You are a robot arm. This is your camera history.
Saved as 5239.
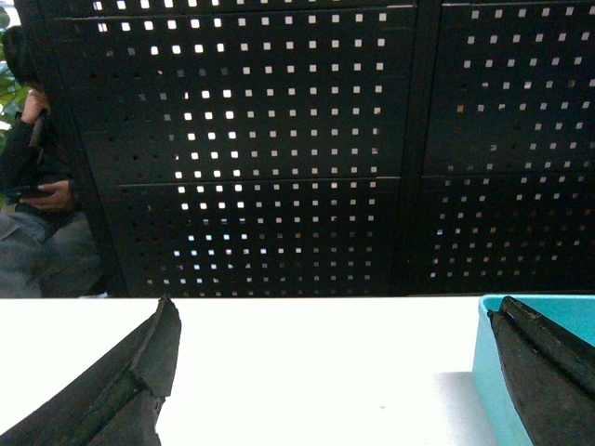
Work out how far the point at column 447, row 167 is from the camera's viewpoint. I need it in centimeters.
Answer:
71.6 centimetres
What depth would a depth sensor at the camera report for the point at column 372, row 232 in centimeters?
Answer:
77.8 centimetres
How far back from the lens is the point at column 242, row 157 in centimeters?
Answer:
69.7 centimetres
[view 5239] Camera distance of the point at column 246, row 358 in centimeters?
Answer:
44.4 centimetres
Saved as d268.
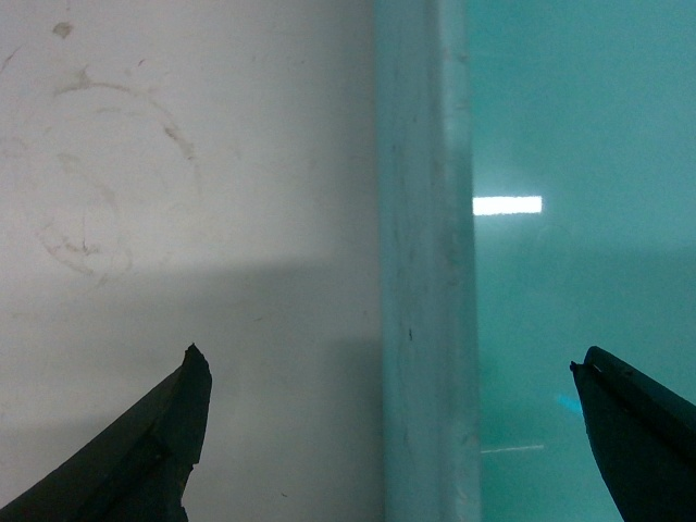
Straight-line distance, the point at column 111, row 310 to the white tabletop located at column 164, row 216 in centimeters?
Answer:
3.4 centimetres
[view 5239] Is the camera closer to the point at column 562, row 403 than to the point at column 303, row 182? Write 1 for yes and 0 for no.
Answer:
1
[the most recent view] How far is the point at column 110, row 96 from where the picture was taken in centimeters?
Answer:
13.9 centimetres
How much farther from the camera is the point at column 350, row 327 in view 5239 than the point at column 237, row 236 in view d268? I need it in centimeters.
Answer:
34.1 centimetres
